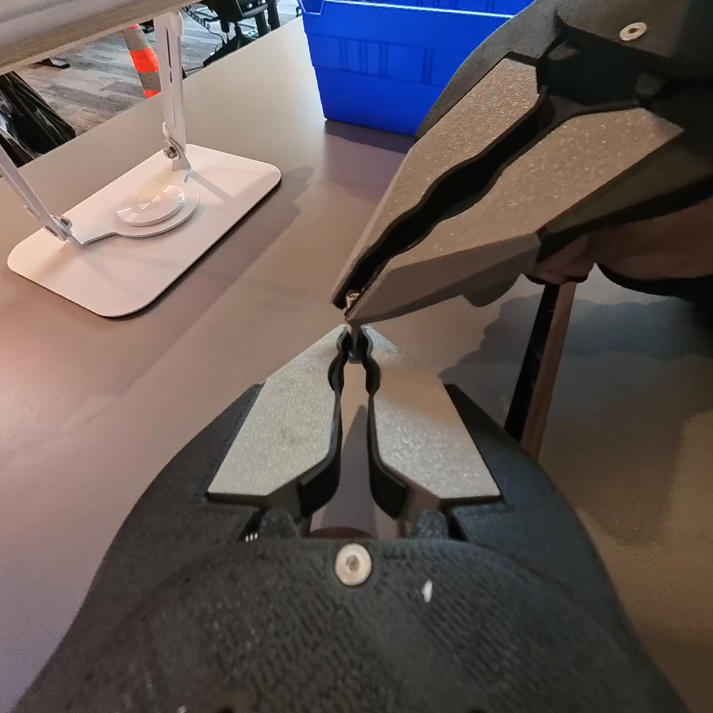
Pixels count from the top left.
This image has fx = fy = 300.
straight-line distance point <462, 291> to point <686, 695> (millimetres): 185
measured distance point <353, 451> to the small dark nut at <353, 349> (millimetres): 72
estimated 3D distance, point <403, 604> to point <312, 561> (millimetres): 16
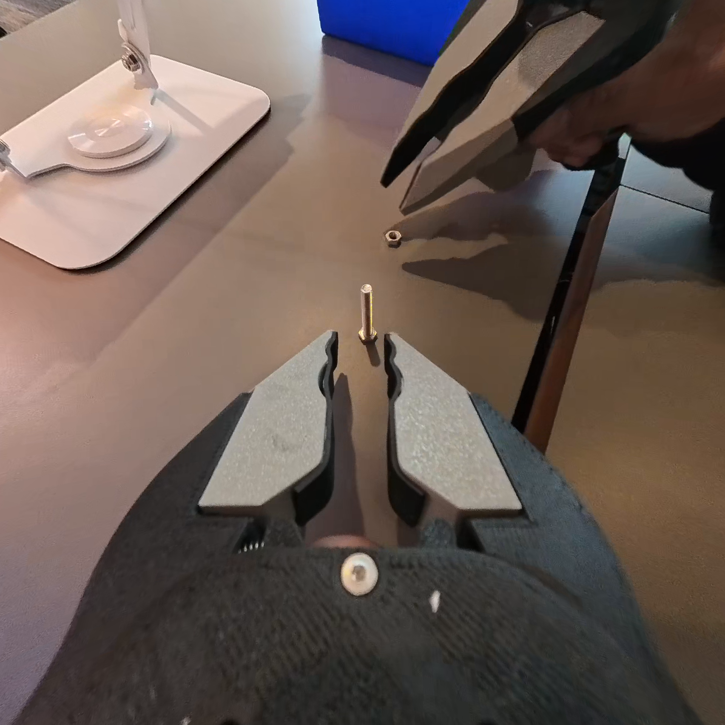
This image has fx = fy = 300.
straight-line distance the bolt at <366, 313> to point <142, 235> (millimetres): 176
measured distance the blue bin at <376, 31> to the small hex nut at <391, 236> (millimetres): 247
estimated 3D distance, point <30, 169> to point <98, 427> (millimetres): 219
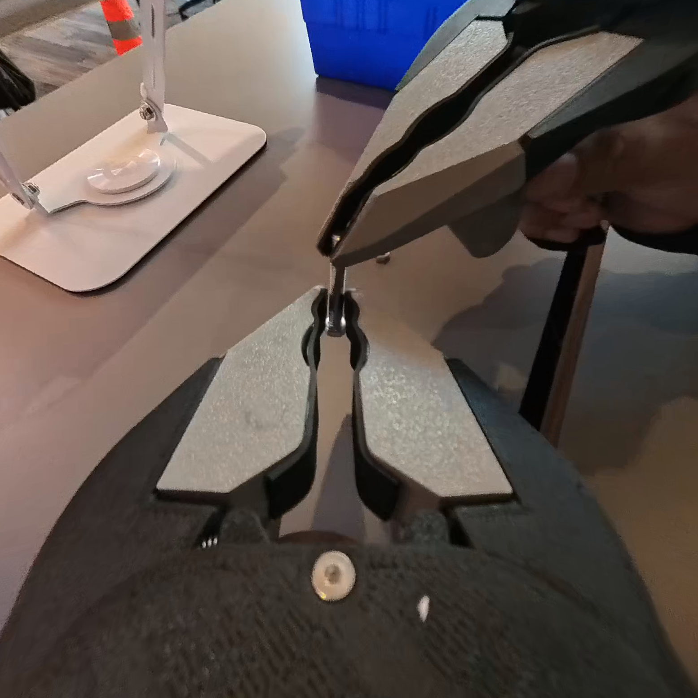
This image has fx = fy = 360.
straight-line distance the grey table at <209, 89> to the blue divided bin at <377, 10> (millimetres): 202
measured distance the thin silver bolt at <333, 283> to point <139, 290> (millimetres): 179
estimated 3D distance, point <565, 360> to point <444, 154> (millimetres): 153
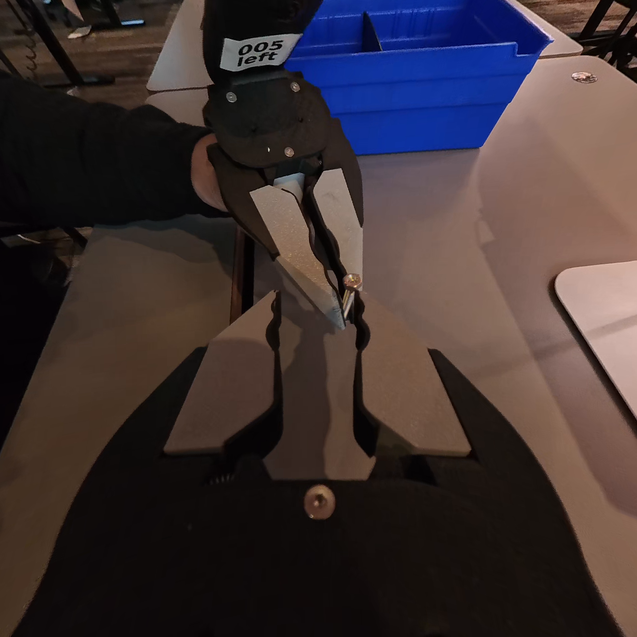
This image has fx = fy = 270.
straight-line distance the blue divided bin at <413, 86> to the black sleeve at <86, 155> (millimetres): 317
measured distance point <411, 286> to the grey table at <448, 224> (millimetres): 94
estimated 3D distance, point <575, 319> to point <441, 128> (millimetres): 253
